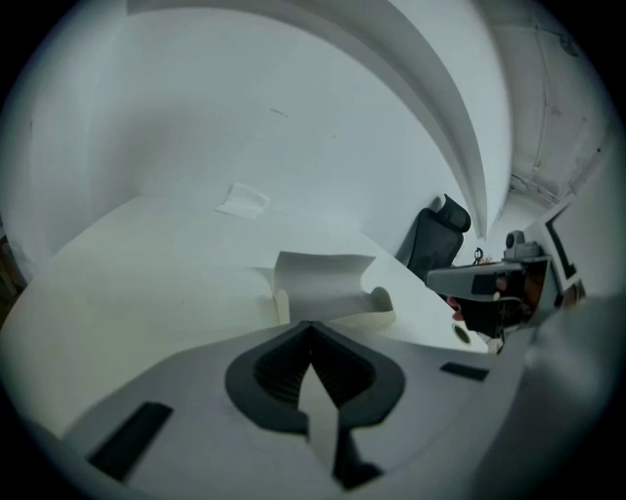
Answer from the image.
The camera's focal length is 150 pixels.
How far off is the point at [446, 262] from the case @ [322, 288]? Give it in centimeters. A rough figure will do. roughly 111cm
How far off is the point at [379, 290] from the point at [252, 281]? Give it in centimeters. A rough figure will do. roughly 19cm
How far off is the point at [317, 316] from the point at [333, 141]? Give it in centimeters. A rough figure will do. roughly 46cm
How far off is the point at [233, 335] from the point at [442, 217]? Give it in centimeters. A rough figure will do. roughly 108cm
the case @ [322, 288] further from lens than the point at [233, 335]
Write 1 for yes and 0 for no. 1
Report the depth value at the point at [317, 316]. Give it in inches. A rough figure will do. About 7in.
